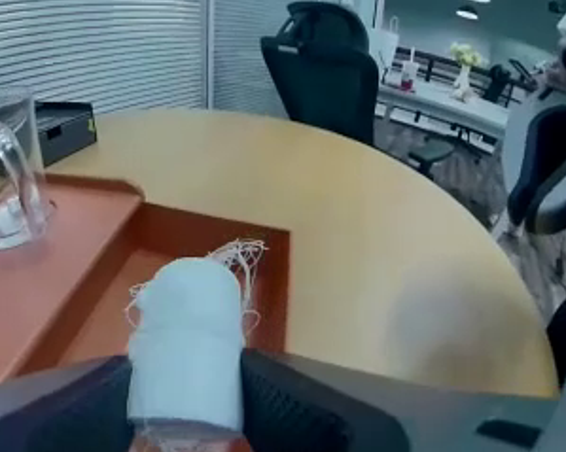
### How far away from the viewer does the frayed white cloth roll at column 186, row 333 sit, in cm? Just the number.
9

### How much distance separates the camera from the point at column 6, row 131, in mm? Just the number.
93

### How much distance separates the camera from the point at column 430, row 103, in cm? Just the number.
141

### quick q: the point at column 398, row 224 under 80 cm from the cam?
Yes

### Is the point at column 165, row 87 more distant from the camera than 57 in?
No

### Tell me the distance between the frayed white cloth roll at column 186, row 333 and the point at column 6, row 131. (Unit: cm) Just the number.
14

